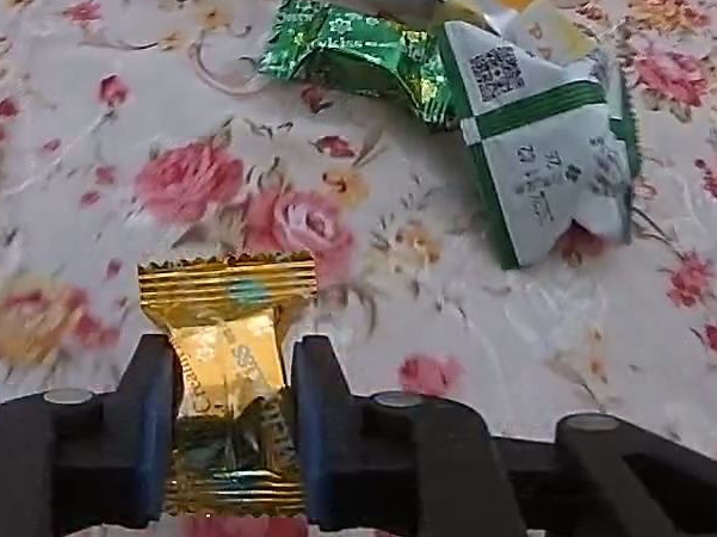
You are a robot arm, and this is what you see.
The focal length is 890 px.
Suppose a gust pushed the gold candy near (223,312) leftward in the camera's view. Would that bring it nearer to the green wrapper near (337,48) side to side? no
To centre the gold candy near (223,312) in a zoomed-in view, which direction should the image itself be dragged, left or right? right
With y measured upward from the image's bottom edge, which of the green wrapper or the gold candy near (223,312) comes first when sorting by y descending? the green wrapper
